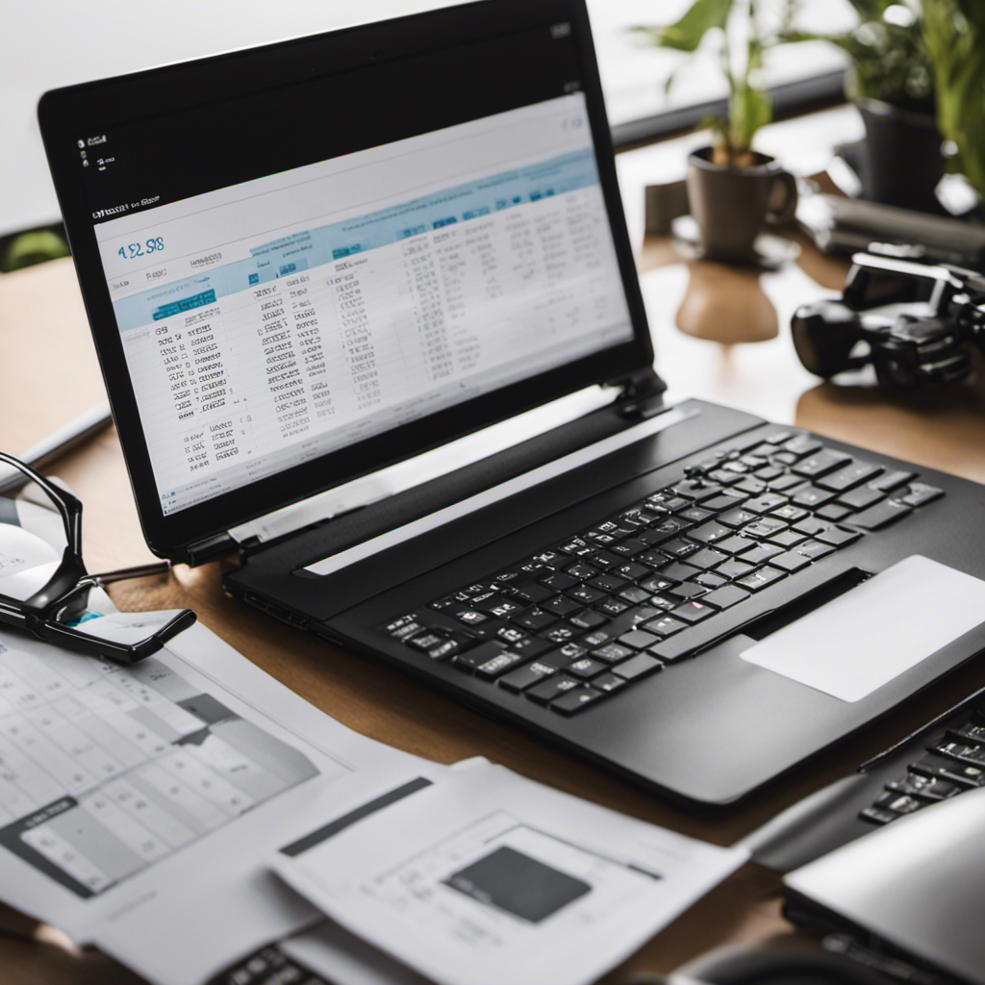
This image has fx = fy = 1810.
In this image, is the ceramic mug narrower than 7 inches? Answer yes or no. yes
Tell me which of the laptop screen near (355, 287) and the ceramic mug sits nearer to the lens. the laptop screen
